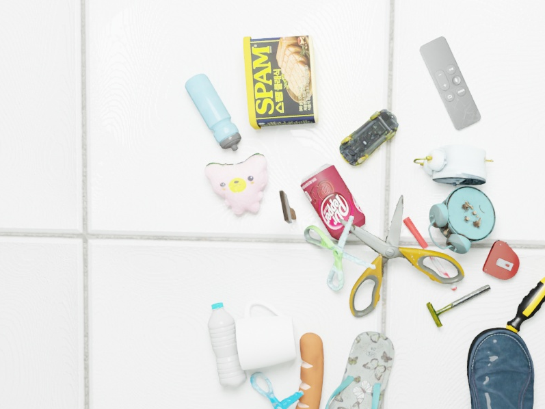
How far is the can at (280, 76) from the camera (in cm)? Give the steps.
Edge pixels: (280, 37), (280, 125)
True size across the line of sight ≈ 13.8 cm
Size in pixels = 125 − 37 = 88 px
Focal length ≈ 630 px
Depth = focal length × true size / size in pixels = 630 × 13.8 / 88 = 98.8 cm
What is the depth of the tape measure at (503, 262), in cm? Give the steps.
Edge pixels: (506, 243), (491, 276)
True size across the line of sight ≈ 5.9 cm
Size in pixels = √((506 − 491)² + (276 − 243)²) = 36 px
Depth = focal length × true size / size in pixels = 630 × 5.9 / 36 = 103.2 cm
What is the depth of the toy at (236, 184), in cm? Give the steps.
Edge pixels: (205, 174), (268, 174)
True size across the line of sight ≈ 10.1 cm
Size in pixels = 268 − 205 = 63 px
Depth = focal length × true size / size in pixels = 630 × 10.1 / 63 = 101.0 cm
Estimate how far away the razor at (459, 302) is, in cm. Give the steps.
Edge pixels: (431, 316), (490, 286)
True size across the line of sight ≈ 10.6 cm
Size in pixels = √((490 − 431)² + (316 − 286)²) = 66 px
Depth = focal length × true size / size in pixels = 630 × 10.6 / 66 = 101.2 cm
